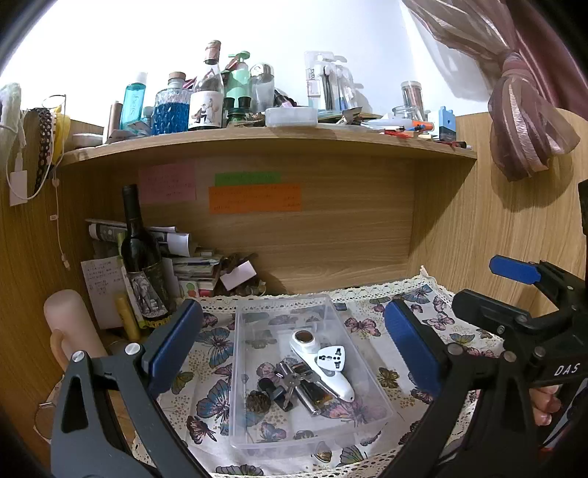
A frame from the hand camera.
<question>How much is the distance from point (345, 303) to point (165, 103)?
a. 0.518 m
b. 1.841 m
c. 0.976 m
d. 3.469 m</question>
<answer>a</answer>
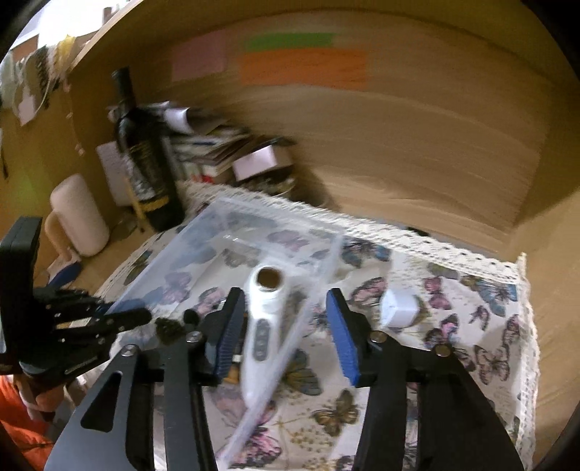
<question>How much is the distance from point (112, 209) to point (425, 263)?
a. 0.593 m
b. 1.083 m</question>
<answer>a</answer>
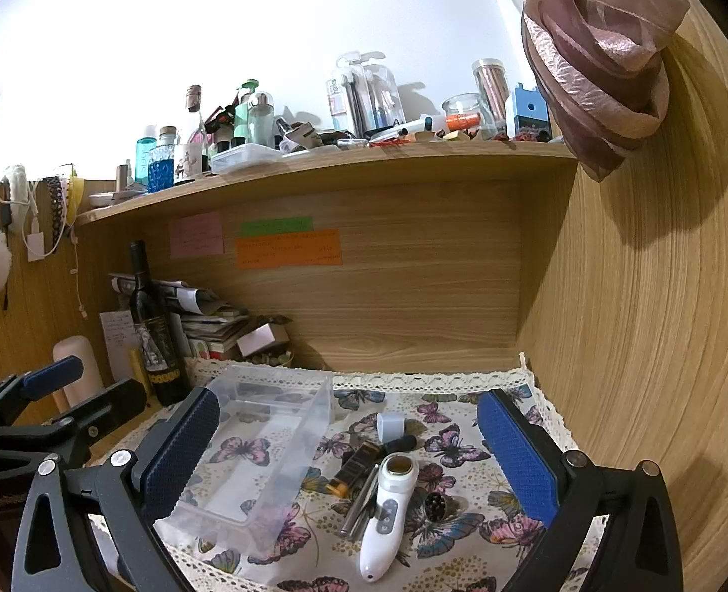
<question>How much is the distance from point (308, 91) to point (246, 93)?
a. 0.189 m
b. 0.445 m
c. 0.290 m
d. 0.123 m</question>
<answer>d</answer>
